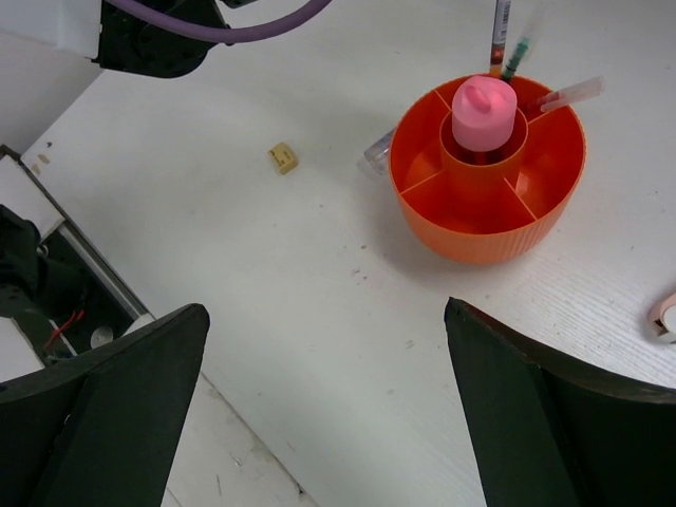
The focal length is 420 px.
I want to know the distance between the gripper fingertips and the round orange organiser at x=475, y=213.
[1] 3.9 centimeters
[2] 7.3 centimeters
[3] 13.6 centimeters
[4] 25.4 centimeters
[4]
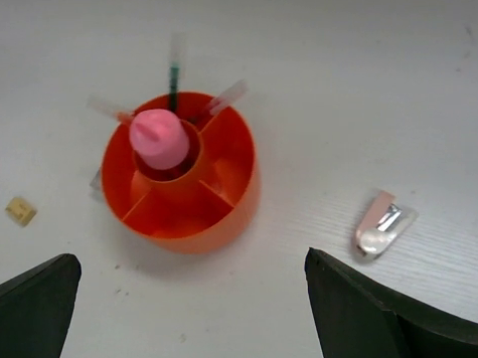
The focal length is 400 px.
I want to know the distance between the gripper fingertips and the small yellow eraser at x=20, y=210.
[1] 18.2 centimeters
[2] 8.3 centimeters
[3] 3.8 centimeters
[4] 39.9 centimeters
[4]
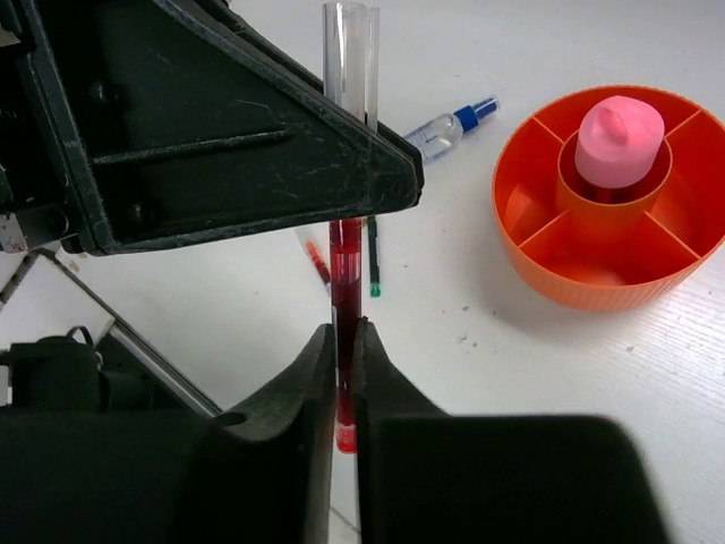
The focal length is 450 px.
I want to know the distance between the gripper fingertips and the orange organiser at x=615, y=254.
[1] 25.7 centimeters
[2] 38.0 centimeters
[1]
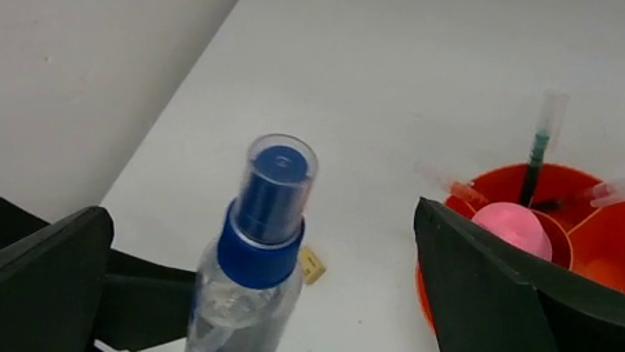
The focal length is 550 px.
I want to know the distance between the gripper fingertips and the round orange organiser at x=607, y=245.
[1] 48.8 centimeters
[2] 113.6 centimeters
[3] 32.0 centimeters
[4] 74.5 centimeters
[3]
